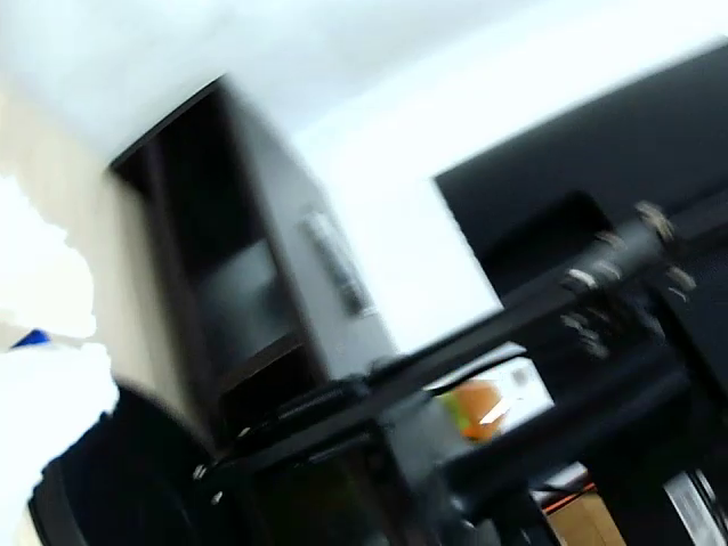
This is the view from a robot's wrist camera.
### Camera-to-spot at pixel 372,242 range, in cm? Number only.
69.5

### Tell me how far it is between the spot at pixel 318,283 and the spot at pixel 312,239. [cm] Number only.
6.5

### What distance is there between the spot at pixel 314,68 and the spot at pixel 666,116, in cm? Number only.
35.0

